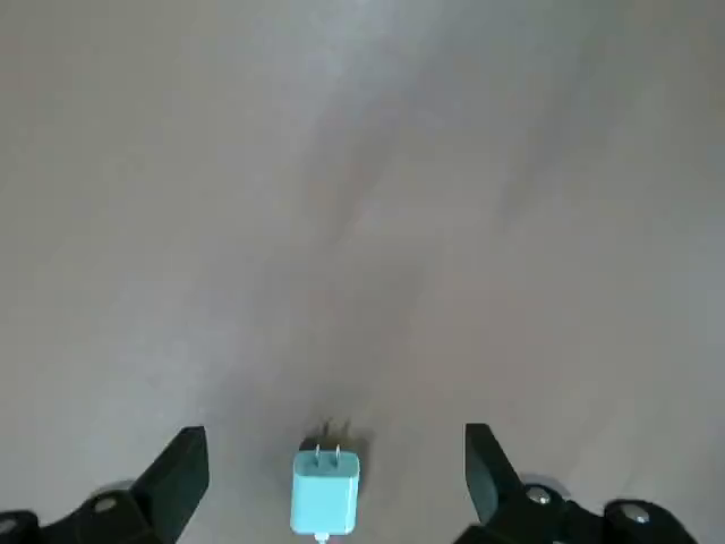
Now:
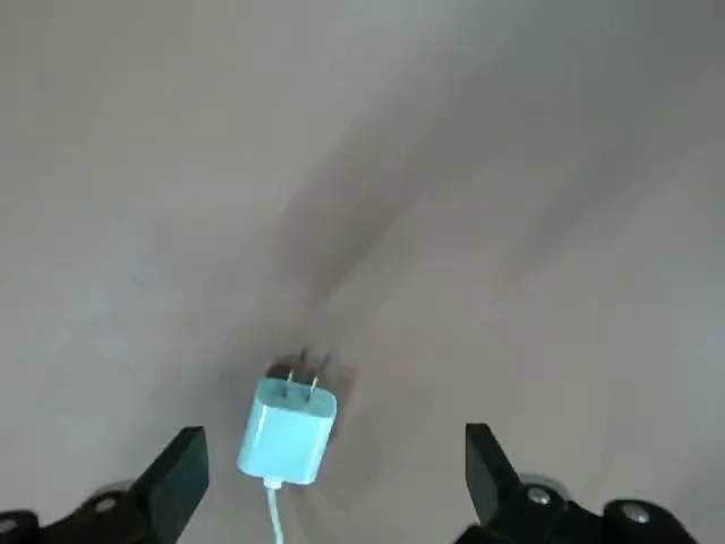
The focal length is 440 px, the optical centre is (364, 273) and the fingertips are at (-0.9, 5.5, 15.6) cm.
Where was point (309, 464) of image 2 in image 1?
[346, 516]
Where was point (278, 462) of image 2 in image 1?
[321, 520]
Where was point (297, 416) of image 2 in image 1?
[329, 480]
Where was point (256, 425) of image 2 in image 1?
[298, 493]
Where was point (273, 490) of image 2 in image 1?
[323, 540]
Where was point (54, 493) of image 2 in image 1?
out of view
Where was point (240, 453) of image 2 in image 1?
[291, 518]
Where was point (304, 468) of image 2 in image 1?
[343, 521]
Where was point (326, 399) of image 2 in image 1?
[350, 460]
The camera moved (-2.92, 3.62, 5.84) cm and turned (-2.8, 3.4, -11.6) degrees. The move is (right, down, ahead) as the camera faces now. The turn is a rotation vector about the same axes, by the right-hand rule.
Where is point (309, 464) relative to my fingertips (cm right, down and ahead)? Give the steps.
Same point in image 1: (346, 516)
Lens distortion: small
Without the rotation = (346, 516) rotated by (2.8, -3.4, 11.6) degrees = (275, 479)
Disparity in x = 275 - 309 = -34 px
Pixels from centre = 275 - 364 = -89 px
Depth = (focal length × move right - pixels from centre × move ahead) / disparity = (440 × (-2.92) - (-89) × 5.84) / (-34) = (-1284.8 - (-519.76)) / (-34) = -765.04 / (-34) = 22.5 cm
Right of the camera = (x - centre x) × depth / focal length = (309 - 364) × 22.5 / 440 = -2.8 cm
Down from the camera = (y - centre y) × depth / focal length = (464 - 273) × 22.5 / 440 = 9.8 cm
From the fingertips = (right, down, depth) - fingertips = (-2.8, 9.8, 22.5) - (-0.9, 5.5, 15.6) = (-1.9, 4.3, 6.9) cm
Between the fingers? no
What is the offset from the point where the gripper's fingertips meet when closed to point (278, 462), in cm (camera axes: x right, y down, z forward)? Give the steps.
Same point in image 1: (321, 520)
Lens distortion: small
Without the rotation = (321, 520) rotated by (2.8, -3.4, 11.6) degrees = (250, 479)
Disparity in x = 250 - 278 = -28 px
Pixels from centre = 250 - 364 = -114 px
Depth = (focal length × move right - pixels from centre × move ahead) / disparity = (440 × (-2.92) - (-114) × 5.84) / (-28) = (-1284.8 - (-665.76)) / (-28) = -619.04 / (-28) = 22.1 cm
Right of the camera = (x - centre x) × depth / focal length = (278 - 364) × 22.1 / 440 = -4.3 cm
Down from the camera = (y - centre y) × depth / focal length = (462 - 273) × 22.1 / 440 = 9.5 cm
From the fingertips = (right, down, depth) - fingertips = (-4.3, 9.5, 22.1) - (-0.9, 5.5, 15.6) = (-3.4, 4.0, 6.5) cm
Between the fingers? no
